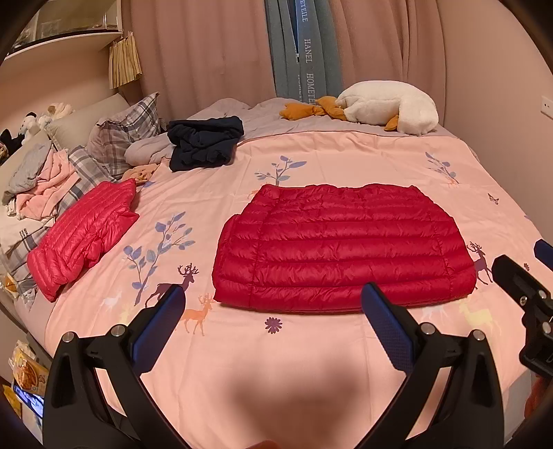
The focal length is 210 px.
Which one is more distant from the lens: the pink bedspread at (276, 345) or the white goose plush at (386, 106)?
the white goose plush
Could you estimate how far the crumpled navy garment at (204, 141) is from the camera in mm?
roughly 710 mm
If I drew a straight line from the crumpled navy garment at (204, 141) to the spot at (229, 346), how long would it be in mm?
roughly 683 mm
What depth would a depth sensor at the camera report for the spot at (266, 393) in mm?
roughly 205 mm
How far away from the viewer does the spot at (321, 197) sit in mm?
roughly 377 mm
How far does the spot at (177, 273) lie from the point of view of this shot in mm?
roughly 381 mm
